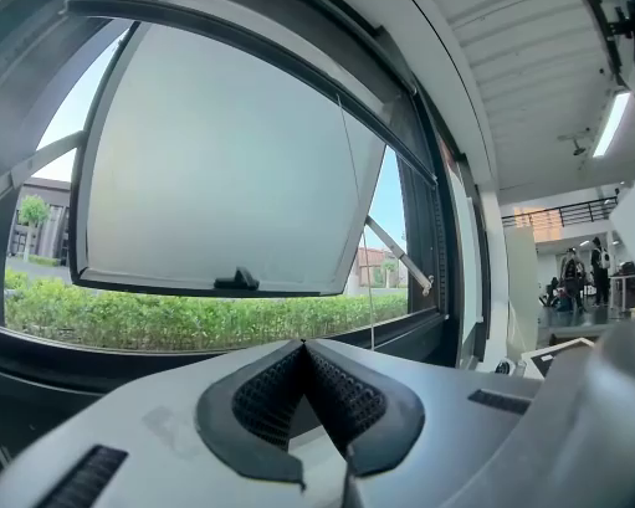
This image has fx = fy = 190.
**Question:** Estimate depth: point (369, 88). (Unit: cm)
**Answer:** Around 53.2 cm

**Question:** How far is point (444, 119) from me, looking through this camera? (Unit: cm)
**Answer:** Around 133.5 cm

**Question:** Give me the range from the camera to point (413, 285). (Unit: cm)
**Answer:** Around 53.1 cm

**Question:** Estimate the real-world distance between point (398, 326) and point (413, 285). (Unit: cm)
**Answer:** Around 28.7 cm

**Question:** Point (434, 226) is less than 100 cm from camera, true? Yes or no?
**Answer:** Yes

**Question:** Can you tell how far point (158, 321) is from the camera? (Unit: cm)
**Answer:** Around 75.4 cm

